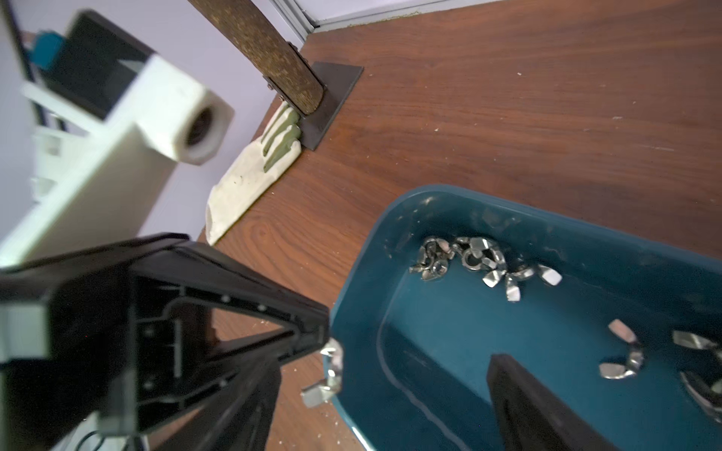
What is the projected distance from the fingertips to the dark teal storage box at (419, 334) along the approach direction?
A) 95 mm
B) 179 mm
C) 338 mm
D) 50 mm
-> A
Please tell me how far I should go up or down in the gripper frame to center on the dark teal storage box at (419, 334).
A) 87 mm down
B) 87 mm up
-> A
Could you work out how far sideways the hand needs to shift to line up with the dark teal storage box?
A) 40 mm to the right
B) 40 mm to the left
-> A
